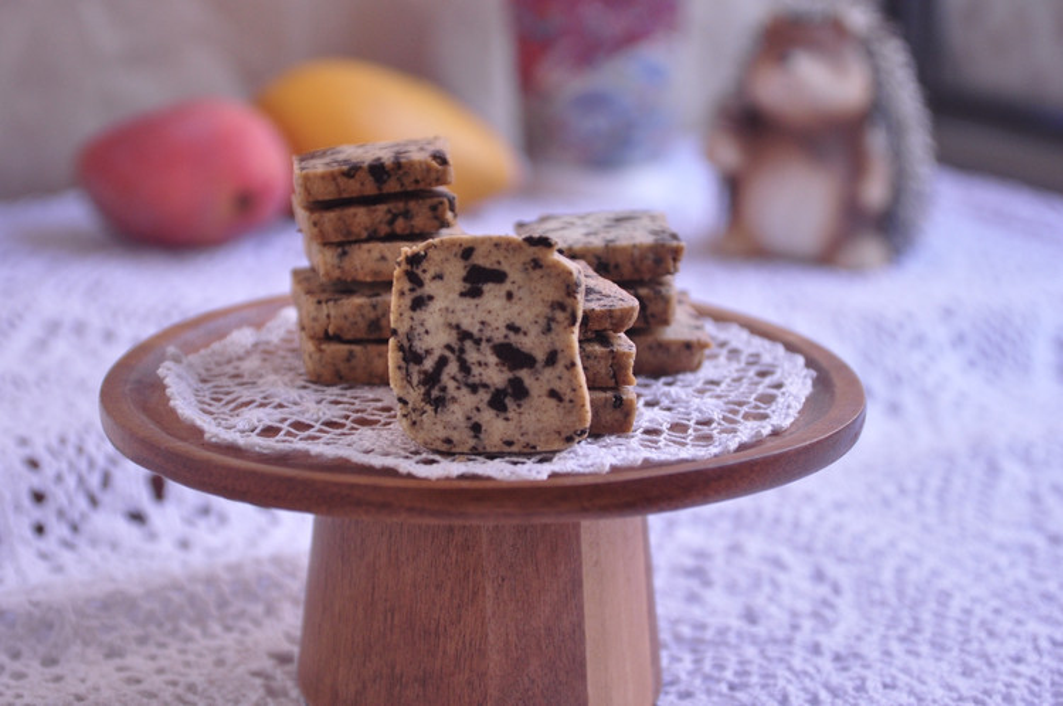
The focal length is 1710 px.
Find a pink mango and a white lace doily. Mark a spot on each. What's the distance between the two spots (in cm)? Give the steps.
Pink mango: at (189, 172), depth ≈ 75.8 cm
White lace doily: at (374, 437), depth ≈ 43.1 cm
Difference across the image ≈ 15.1 cm
Depth difference = 75.8 - 43.1 = 32.7 cm
Straight-line distance = sqrt(difference across the image^2 + depth difference^2) = sqrt(15.1^2 + 32.7^2) = 36.0 cm
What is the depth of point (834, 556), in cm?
63.1
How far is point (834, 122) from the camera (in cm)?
80.4
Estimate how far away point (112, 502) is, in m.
0.61
